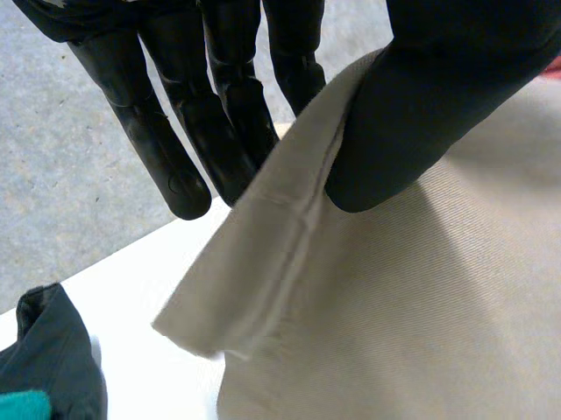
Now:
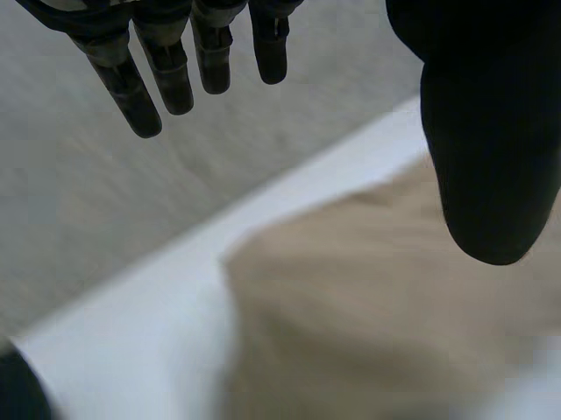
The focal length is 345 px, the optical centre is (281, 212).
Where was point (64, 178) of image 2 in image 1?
[97, 148]
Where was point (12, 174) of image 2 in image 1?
[53, 142]
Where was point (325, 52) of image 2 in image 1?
[347, 31]
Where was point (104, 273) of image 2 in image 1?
[131, 234]
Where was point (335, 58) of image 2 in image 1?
[357, 37]
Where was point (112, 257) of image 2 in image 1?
[138, 221]
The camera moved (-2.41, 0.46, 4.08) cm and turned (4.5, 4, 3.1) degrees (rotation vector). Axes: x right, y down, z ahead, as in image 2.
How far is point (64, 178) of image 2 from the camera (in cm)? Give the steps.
Same point in image 1: (97, 148)
Lens distortion: small
Corrected for the turn = (97, 148) rotated by (-4.5, -4, -3.1) degrees = (64, 185)
Shift in y = 185 - 178 = 7 px, too small to triangulate
Depth ≈ 52.9 cm
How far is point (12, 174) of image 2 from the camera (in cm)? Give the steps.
Same point in image 1: (53, 142)
Lens distortion: small
Corrected for the turn = (53, 142) rotated by (-4.5, -4, -3.1) degrees = (17, 181)
Shift in y = 181 - 174 = 7 px, too small to triangulate
Depth ≈ 49.7 cm
